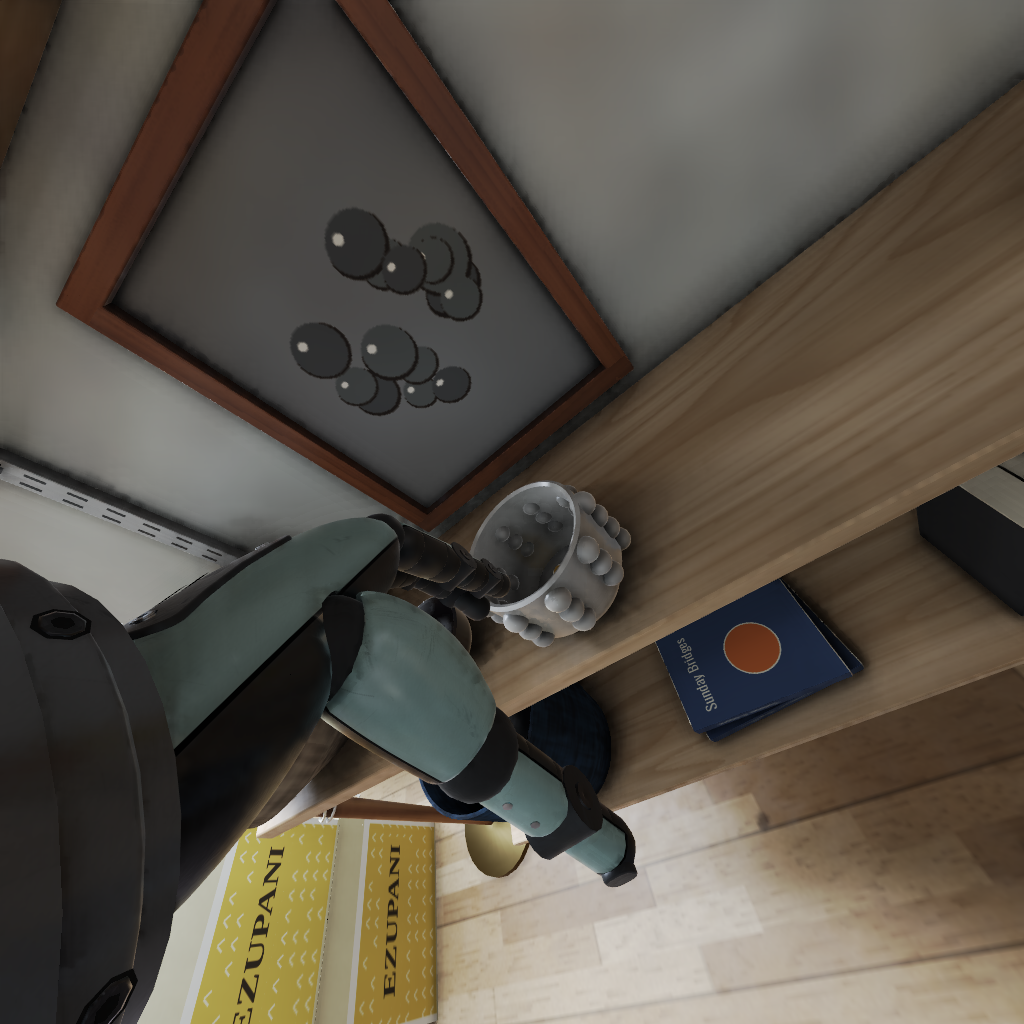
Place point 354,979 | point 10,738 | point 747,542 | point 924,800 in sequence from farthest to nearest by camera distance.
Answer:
1. point 354,979
2. point 924,800
3. point 747,542
4. point 10,738

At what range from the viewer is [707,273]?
0.374 meters

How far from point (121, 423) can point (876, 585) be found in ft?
2.968

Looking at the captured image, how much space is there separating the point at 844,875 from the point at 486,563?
105.2 centimetres

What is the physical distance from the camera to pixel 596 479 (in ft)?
1.263

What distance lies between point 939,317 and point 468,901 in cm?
157.3

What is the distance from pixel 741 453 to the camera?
0.980 feet

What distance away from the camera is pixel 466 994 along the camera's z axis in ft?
3.443

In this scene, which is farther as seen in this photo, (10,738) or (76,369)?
(76,369)

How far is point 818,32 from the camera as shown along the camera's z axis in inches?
11.05

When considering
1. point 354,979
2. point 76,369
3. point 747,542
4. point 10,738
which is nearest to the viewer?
point 10,738

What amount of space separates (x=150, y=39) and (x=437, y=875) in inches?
68.20

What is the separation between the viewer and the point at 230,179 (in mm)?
279

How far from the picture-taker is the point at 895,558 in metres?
0.569

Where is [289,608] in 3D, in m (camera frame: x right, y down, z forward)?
(-0.035, 0.015, 0.065)

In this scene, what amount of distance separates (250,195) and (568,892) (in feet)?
4.611

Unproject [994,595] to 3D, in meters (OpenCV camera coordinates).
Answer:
(0.575, 0.100, 0.491)

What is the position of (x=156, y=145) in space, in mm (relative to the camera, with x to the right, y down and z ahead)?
(-220, -227, 255)

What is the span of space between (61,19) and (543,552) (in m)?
0.440

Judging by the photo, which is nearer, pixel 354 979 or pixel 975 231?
pixel 975 231

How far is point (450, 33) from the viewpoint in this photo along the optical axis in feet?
0.838

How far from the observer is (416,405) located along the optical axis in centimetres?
40.9

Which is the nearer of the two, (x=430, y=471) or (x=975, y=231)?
(x=975, y=231)
